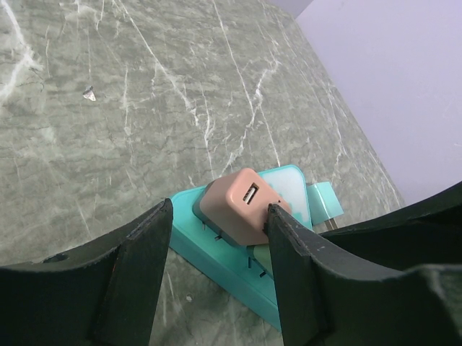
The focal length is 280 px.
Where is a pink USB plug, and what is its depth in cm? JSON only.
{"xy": [238, 205], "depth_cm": 14.3}
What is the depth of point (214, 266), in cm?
18.2
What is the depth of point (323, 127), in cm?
49.1
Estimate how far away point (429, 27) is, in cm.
56.2
